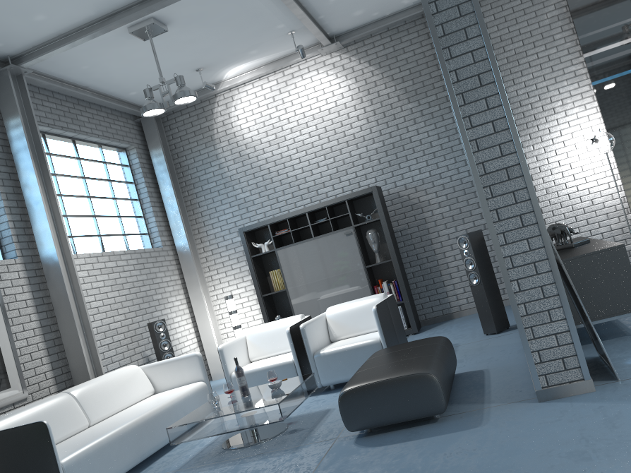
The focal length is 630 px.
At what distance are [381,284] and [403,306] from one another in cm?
50

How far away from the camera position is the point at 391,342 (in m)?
5.63

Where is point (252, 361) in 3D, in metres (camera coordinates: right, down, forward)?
(-0.66, 1.31, 6.50)

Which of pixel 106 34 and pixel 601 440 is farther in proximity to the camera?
pixel 106 34

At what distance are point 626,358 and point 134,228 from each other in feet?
21.1

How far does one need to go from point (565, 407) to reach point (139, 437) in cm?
309

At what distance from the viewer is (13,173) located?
6338 millimetres

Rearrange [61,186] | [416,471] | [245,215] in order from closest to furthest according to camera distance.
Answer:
[416,471]
[61,186]
[245,215]

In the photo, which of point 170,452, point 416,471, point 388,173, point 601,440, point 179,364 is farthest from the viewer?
point 388,173

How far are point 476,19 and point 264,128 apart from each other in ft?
17.7

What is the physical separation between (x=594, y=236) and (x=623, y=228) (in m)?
0.34

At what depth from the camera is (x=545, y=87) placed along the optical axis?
7840 millimetres

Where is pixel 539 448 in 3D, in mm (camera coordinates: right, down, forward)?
(1060, 1004, 2949)

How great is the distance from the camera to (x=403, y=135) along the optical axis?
27.3 ft

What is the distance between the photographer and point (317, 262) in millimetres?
8055

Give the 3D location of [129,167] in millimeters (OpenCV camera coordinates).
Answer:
(-2619, -968, 8818)

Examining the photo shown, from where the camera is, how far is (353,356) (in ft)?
18.3

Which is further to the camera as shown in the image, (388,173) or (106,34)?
(388,173)

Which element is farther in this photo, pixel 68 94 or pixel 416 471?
pixel 68 94

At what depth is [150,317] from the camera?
26.1ft

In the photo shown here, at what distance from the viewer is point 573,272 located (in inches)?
181

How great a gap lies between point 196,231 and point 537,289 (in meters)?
6.29

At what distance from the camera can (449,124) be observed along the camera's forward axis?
8.15m
